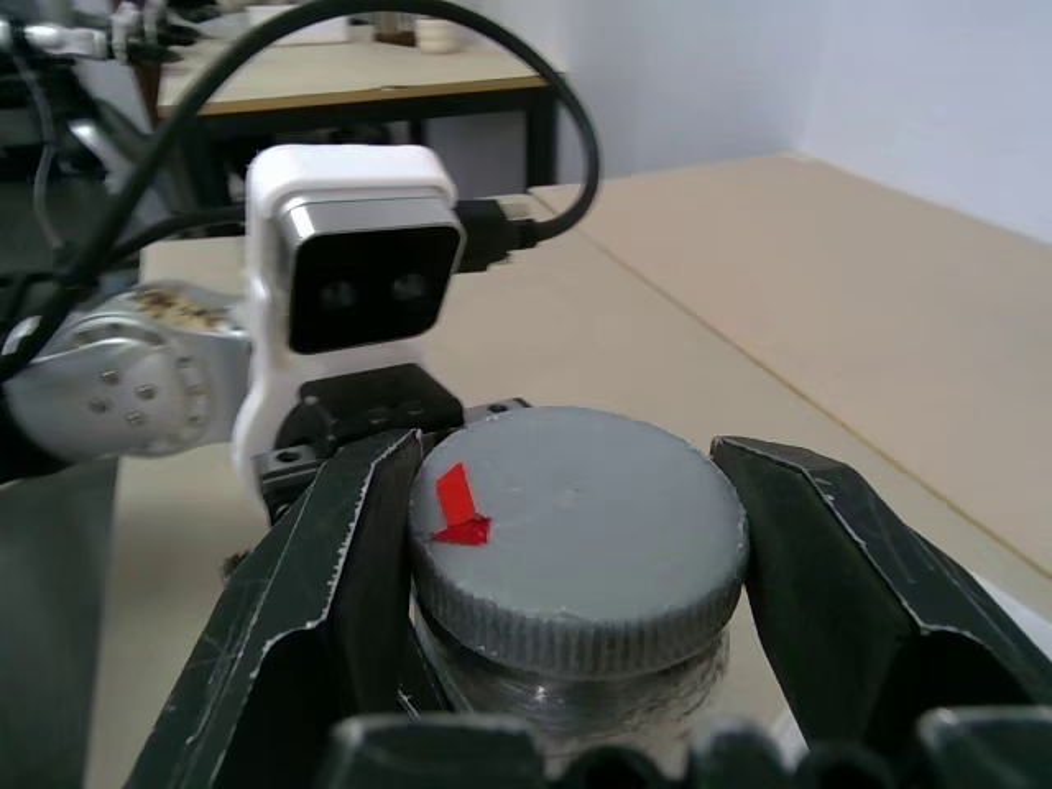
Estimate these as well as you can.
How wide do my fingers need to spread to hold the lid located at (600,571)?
4.3 cm
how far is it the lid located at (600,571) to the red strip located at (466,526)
1.8 cm
